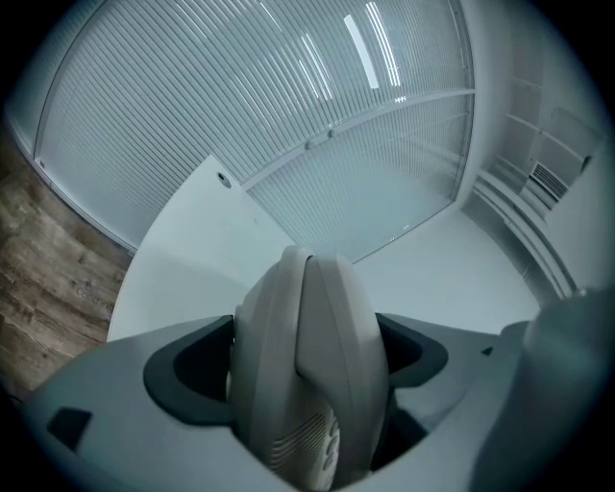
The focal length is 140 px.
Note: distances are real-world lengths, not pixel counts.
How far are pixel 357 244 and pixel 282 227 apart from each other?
0.648 meters

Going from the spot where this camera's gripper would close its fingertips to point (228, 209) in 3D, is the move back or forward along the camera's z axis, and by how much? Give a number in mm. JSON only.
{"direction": "forward", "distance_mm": 256}

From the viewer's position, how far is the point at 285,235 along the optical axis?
77.9 centimetres

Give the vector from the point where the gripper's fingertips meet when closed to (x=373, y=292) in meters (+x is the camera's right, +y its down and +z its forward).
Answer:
(0.553, 0.357, 1.056)

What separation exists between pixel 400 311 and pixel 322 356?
1318 millimetres

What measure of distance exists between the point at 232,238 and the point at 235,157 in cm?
36.4

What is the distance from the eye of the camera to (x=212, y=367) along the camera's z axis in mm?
54

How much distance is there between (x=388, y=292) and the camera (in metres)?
1.117

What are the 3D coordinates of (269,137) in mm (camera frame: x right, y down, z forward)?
(-146, -403, 461)

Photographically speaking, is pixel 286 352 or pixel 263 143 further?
pixel 263 143

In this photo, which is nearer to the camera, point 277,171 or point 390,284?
point 277,171

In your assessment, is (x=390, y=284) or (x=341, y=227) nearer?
(x=341, y=227)

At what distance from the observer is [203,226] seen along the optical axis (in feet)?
0.807

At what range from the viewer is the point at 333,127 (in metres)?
0.475

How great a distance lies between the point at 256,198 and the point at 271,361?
0.667 m

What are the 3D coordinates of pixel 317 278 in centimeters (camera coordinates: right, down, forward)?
(0.5, 1.8, 7.8)

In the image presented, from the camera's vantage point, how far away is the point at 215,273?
0.223 m

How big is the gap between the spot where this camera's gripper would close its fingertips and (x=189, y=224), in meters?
0.259

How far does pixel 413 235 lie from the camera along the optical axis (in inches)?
47.98

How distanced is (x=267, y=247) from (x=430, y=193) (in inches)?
51.35

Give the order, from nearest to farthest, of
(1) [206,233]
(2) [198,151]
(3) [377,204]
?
(1) [206,233] → (2) [198,151] → (3) [377,204]

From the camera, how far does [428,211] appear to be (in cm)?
112.4

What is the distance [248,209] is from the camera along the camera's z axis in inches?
19.33

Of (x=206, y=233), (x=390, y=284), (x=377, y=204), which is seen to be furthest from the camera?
(x=390, y=284)

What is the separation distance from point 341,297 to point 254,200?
0.629 metres

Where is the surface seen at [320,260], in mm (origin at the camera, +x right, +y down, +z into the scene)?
(7, 9, 86)

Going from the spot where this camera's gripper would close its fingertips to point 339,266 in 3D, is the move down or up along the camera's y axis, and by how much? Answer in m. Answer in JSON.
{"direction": "up", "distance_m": 0.041}
